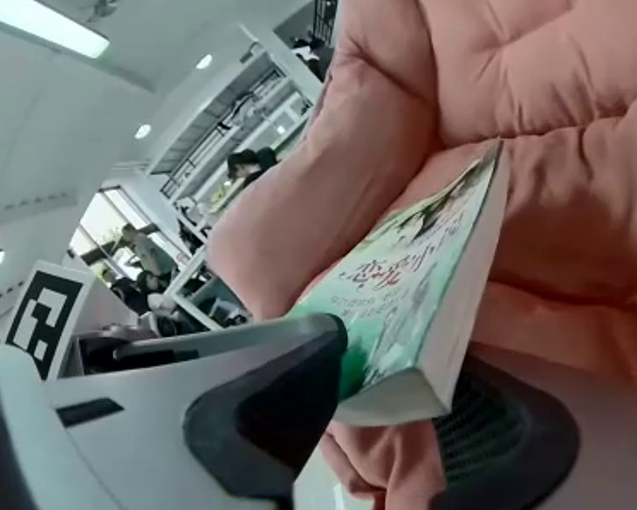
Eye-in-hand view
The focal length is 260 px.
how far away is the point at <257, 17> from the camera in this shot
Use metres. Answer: 2.43 metres
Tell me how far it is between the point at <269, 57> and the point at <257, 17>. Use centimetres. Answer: 67 centimetres
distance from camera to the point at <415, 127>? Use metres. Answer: 0.32 metres
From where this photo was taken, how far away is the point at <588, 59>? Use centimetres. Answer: 12 centimetres
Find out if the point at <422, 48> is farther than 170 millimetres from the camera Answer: yes
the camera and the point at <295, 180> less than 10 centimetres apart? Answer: no
